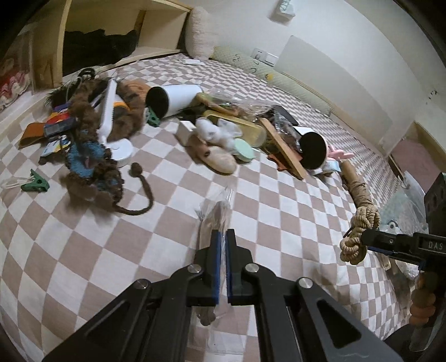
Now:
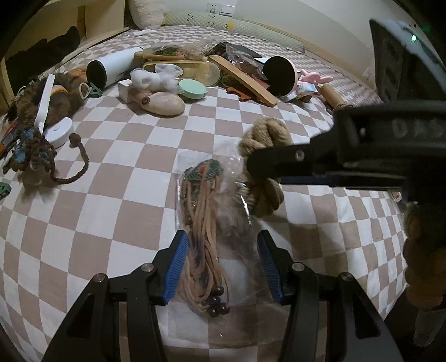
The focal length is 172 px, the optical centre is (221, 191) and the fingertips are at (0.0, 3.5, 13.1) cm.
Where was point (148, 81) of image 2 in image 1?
[212, 134]
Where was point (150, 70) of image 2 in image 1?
[213, 123]
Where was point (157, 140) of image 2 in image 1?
[215, 197]
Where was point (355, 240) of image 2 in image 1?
[346, 299]
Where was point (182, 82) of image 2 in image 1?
[236, 142]
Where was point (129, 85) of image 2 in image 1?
[192, 130]
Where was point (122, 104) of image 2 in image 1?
[180, 145]
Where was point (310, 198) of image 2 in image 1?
[319, 266]
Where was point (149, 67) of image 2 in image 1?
[212, 118]
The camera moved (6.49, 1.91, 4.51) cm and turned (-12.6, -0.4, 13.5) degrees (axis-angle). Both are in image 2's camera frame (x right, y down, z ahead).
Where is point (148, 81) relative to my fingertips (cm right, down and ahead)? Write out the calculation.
In image 1: (212, 134)
Lens distortion: too large to triangulate
Depth by eye ≈ 19.4 cm
Right of the camera ≈ -10.5 cm
Down from the camera ≈ -15.8 cm
Offset = (right, down, depth) - fingertips = (-10.5, -15.8, 19.4) - (0.0, 3.5, 13.1) = (-10.5, -19.3, 6.3) cm
Between the fingers? no
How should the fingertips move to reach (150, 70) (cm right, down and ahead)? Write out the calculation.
In image 1: (213, 123)
Lens distortion: too large to triangulate
Depth by eye ≈ 20.6 cm
Right of the camera ≈ -11.2 cm
Down from the camera ≈ -19.1 cm
Offset = (right, down, depth) - fingertips = (-11.2, -19.1, 20.6) - (0.0, 3.5, 13.1) = (-11.2, -22.6, 7.5) cm
Between the fingers? no
